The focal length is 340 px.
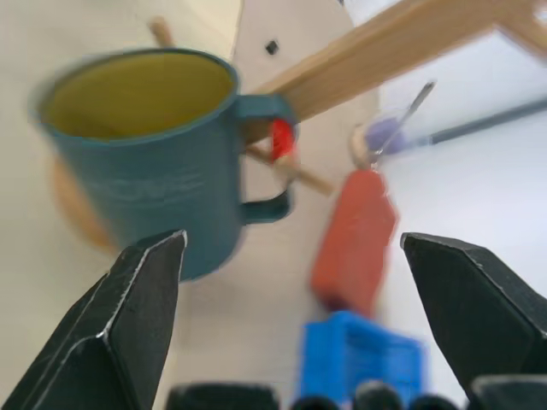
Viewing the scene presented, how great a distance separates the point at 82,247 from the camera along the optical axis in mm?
236

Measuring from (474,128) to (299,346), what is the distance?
0.605 metres

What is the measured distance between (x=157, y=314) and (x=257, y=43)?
18.22 inches

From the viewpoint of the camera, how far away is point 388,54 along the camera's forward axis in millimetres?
147

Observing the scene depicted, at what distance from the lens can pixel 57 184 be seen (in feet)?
0.757

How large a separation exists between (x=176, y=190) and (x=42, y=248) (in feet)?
0.450

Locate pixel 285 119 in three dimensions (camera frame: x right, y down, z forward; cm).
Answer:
(0.8, -4.2, 16.5)

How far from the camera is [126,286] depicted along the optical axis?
0.213 ft

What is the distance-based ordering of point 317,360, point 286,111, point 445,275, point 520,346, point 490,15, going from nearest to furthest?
point 520,346, point 445,275, point 490,15, point 286,111, point 317,360

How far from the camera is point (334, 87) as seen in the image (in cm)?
16.5

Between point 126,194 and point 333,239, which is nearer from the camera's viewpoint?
point 126,194

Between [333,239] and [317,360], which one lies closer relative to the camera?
[317,360]

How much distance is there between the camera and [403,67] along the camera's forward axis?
0.496ft

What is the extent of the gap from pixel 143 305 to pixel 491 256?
7.6cm

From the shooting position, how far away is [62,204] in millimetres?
230

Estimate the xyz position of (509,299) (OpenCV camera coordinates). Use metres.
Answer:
(0.045, 0.018, 0.063)

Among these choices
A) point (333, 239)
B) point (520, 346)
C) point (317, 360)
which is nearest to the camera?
point (520, 346)

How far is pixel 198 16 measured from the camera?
1.273ft

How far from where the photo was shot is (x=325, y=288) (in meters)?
0.415

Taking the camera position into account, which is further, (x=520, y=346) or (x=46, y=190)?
(x=46, y=190)

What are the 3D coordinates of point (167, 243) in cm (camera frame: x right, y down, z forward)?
(-2.6, 1.0, 8.6)

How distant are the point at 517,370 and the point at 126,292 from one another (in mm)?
74
